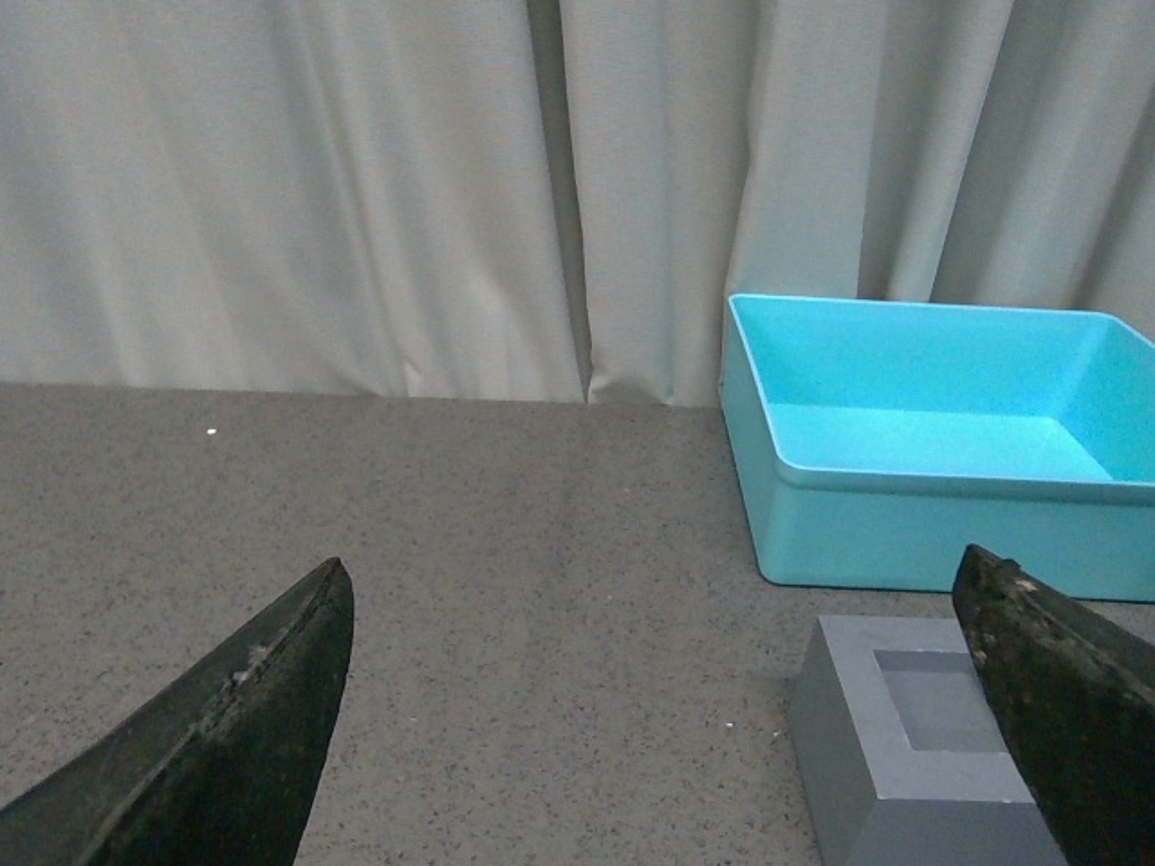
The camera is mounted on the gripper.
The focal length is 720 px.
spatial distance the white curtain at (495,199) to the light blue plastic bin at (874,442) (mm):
370
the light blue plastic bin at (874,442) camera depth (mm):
608
